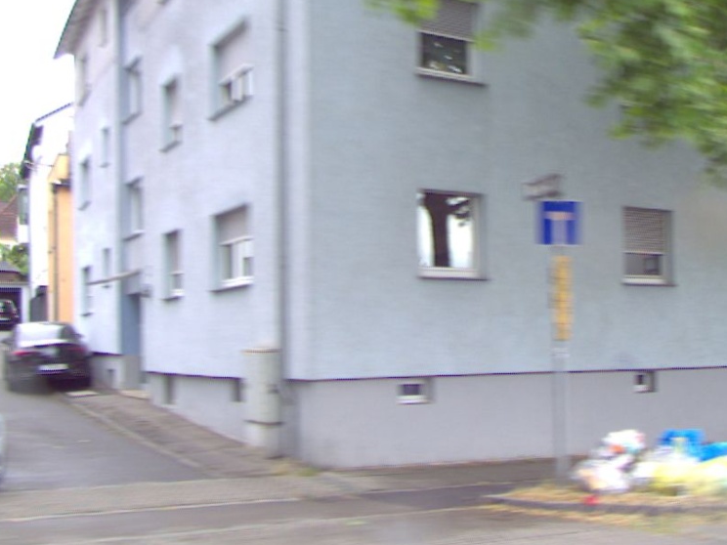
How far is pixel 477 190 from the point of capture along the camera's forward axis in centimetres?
1354

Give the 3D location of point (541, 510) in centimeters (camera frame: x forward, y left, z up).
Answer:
(836, -159, -203)

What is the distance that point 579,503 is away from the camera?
8.33m

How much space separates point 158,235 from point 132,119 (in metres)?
3.59

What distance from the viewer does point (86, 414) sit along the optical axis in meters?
17.2

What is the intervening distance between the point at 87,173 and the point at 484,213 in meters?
13.2

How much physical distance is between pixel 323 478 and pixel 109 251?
1167cm

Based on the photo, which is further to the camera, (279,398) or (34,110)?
(34,110)

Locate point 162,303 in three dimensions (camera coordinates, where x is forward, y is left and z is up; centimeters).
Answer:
(1756, 359, -55)

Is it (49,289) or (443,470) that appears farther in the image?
(49,289)

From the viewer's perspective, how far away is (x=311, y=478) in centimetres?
1103

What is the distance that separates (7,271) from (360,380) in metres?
51.9

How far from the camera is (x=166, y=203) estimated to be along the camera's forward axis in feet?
57.1

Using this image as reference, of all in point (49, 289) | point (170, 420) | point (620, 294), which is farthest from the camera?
point (49, 289)

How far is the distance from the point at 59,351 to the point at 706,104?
17.8m

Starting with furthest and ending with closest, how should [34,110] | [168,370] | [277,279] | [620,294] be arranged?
[34,110] > [168,370] > [620,294] > [277,279]

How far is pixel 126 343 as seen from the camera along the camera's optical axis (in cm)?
2100

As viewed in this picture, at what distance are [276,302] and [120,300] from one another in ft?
30.5

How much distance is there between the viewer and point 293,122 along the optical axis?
12.5 m

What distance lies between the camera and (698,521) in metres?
7.50

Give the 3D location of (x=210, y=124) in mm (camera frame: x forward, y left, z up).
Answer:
(15338, 2371, 2207)

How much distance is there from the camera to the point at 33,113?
3901 cm
